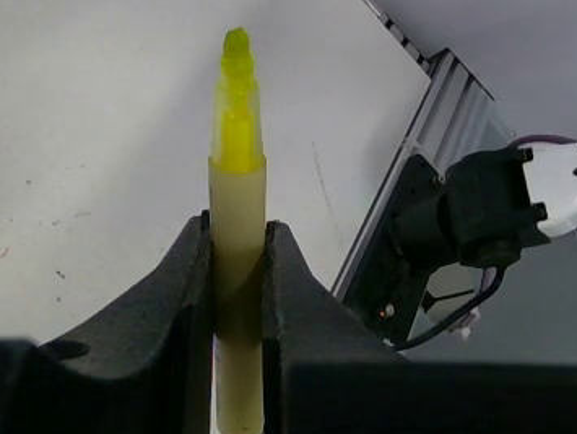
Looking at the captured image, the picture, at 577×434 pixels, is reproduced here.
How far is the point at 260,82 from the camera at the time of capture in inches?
22.25

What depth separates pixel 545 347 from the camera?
72.2 cm

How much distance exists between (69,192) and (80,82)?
8.6 cm

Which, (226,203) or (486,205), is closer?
(226,203)

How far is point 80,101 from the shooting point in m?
0.448

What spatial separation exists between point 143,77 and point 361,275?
0.247 metres

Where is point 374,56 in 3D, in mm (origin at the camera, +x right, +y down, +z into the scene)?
(94, -176, 686)

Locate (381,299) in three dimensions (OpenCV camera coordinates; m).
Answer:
(0.080, 0.071, 0.564)

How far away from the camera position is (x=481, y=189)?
0.503 meters

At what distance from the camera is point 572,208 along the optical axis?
46.8cm

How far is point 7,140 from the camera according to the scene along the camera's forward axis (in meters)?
0.406

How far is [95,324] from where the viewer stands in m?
0.089

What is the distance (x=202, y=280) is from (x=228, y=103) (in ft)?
0.105

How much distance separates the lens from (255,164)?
0.388 feet

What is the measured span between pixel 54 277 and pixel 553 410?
1.327 ft

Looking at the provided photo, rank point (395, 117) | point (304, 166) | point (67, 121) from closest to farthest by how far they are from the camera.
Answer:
point (67, 121) < point (304, 166) < point (395, 117)

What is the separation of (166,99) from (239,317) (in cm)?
38.9

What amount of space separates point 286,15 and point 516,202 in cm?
28.4

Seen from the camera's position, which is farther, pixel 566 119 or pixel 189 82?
pixel 566 119

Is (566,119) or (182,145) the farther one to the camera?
(566,119)

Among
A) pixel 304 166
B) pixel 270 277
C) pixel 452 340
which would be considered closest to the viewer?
pixel 270 277

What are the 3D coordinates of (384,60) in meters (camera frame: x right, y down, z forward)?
(0.106, -0.173, 0.694)

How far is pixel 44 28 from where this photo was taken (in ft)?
1.458
